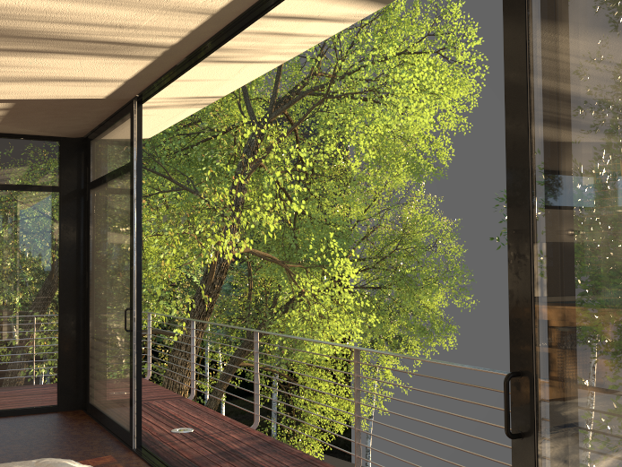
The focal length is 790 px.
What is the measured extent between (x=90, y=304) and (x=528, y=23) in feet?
18.9

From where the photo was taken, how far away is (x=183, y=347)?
10.7m

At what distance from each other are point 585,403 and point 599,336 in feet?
0.54

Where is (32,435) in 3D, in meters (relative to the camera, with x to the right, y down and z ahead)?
(-2.15, 1.56, 6.21)

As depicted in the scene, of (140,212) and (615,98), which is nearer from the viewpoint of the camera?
(615,98)

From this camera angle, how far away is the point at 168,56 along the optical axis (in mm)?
4525

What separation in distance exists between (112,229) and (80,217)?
120 cm

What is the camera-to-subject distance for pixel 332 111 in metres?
13.0

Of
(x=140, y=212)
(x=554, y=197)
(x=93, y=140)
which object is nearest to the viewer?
(x=554, y=197)

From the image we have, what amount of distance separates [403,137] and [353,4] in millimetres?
12029

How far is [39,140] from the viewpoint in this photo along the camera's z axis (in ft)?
23.8

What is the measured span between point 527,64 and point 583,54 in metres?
0.19

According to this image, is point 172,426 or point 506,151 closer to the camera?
point 506,151

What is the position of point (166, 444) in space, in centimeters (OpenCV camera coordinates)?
(-104, 152, 577)

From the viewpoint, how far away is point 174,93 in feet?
19.0

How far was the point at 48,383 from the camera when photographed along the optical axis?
7.19 meters

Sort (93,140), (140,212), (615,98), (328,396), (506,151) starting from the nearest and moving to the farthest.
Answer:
(615,98)
(506,151)
(140,212)
(93,140)
(328,396)

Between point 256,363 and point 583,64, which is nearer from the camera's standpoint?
point 583,64

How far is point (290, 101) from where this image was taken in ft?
45.9

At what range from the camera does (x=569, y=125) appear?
1.87 metres

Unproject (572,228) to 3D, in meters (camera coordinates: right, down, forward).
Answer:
(0.62, -0.01, 1.86)

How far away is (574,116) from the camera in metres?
1.86

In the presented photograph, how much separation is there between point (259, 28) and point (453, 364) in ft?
6.60
